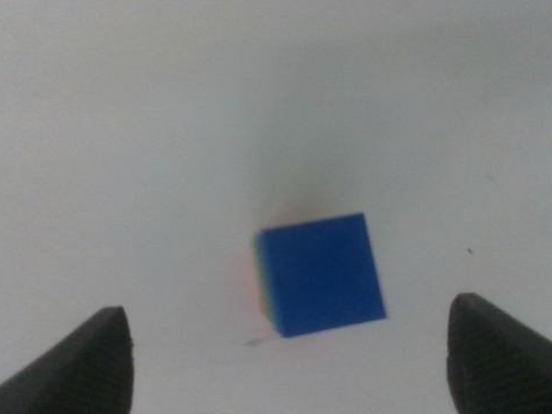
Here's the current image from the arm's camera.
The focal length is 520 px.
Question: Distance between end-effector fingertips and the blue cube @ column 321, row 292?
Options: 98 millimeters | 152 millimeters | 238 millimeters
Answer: 152 millimeters

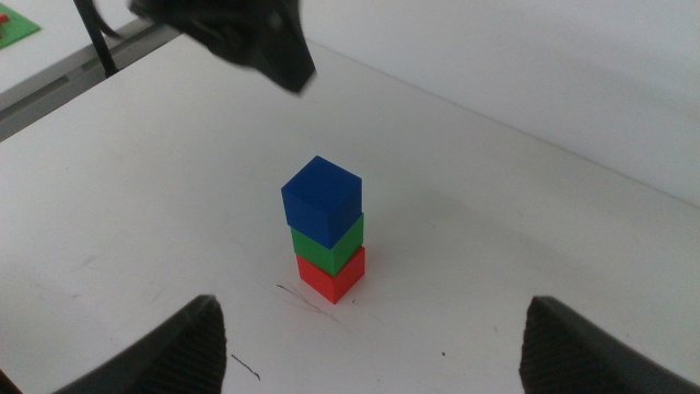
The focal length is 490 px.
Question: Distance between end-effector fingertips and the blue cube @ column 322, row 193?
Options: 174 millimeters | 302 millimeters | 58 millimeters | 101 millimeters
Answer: 302 millimeters

